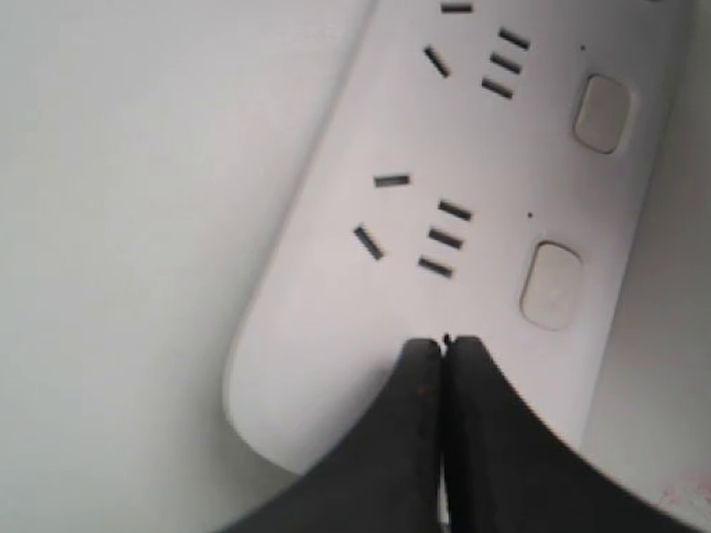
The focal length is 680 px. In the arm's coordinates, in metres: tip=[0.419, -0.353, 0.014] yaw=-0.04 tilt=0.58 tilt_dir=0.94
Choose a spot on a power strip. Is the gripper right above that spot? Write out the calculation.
Power strip: at (320, 307)
Where the gripper would land: (384, 392)
Error right in the picture ≈ -0.019 m
Error up in the picture ≈ 0.018 m
Picture right, in the arm's axes = (cos(yaw), sin(yaw)) = (cos(-0.04), sin(-0.04)) = (0.999, -0.040)
Picture up, in the arm's axes = (-sin(yaw), cos(yaw)) = (0.040, 0.999)
Move = error right × picture right + error up × picture up = -0.019 × (0.999, -0.040) + 0.018 × (0.040, 0.999) = (-0.018, 0.019) m
New position = tip + move = (0.419, -0.353) + (-0.018, 0.019) = (0.401, -0.334) m
Length of the move = √((-0.018)² + 0.019²) = 0.026 m
Lined up (within 0.02 m)? 0.026 ≥ 0.02, so no
